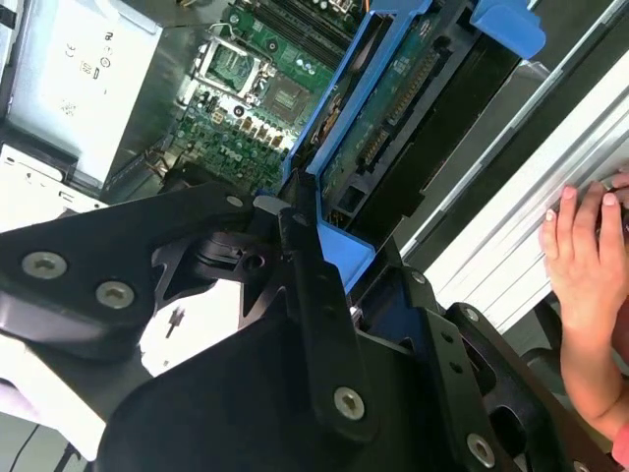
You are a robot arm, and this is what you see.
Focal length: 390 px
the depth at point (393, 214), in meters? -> ~0.131 meters
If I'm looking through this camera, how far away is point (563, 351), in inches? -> ~23.0 inches
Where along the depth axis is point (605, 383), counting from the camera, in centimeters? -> ~57.1 centimeters
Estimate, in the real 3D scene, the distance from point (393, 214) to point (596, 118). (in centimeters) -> ~43.6 centimeters
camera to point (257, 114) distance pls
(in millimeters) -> ~416 millimeters
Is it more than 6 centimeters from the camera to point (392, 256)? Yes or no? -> yes
